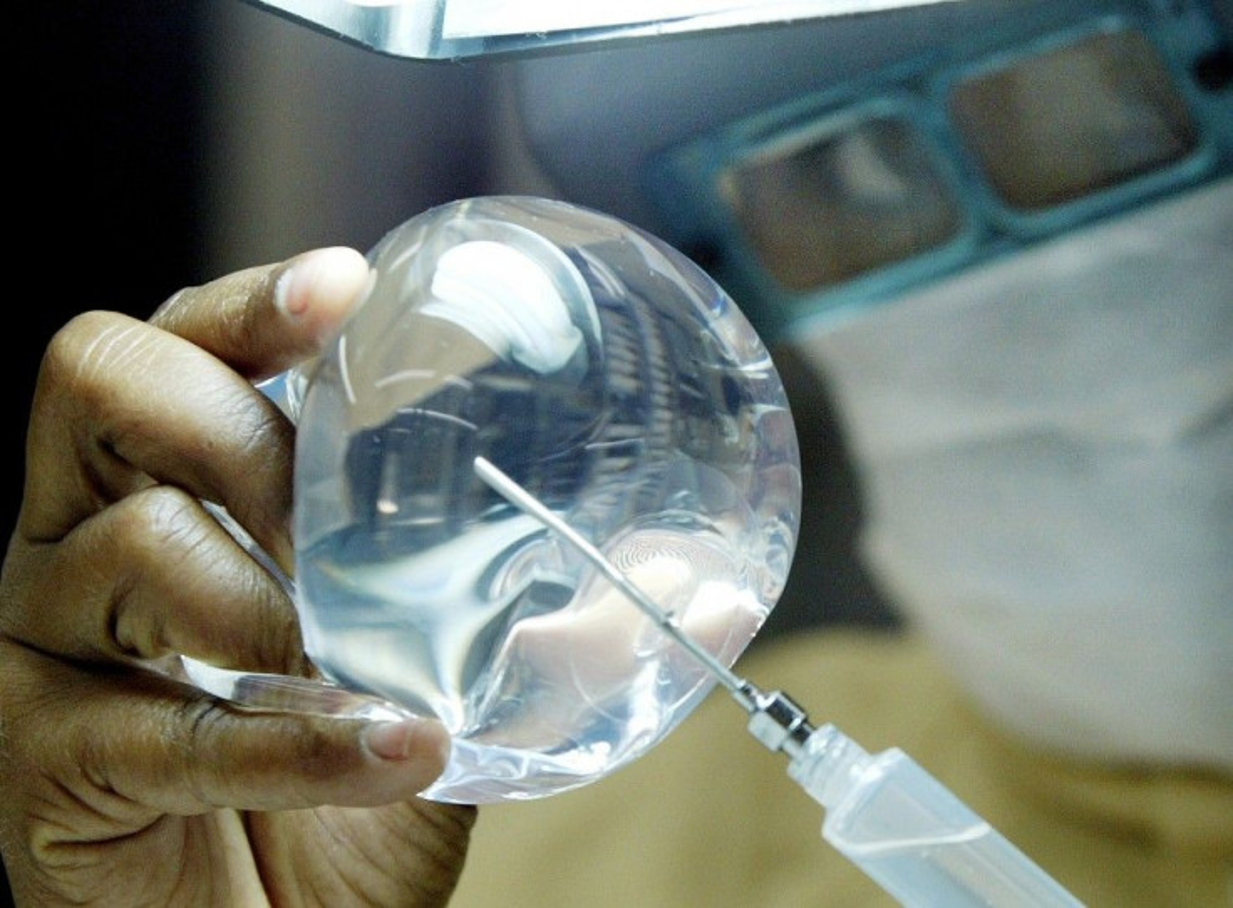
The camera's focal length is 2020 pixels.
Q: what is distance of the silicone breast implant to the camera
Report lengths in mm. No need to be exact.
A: The z-distance from the camera to the silicone breast implant is 331 mm.
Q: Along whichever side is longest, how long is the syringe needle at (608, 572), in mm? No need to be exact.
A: In the real world, the longest dimension of the syringe needle at (608, 572) is about 59 mm.
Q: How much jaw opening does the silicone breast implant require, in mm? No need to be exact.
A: The physical width of the silicone breast implant comes out to 99 mm.
